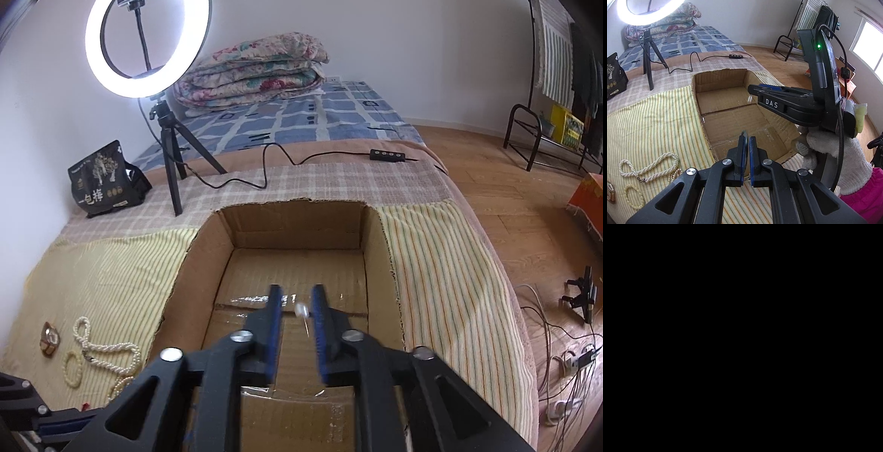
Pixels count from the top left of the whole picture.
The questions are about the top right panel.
Question: What distance is the point at [750, 104] from the camera at in centimeters? No need to be exact. Answer in JSON.
Answer: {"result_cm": 31}

Question: Does the point at [723, 25] sit beyond the 200 cm mark from the camera? Answer in JSON.
Answer: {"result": false}

Question: What's the camera depth reading for the point at [775, 87] in centimeters? No need to be exact. Answer in JSON.
Answer: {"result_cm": 19}

Question: Estimate the camera's range to the point at [707, 48]. In centimeters, please. No need to be exact. Answer in JSON.
Answer: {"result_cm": 56}

Question: distance from camera to the point at [830, 102] in centimeters? No need to be exact. Answer in JSON.
Answer: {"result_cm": 8}

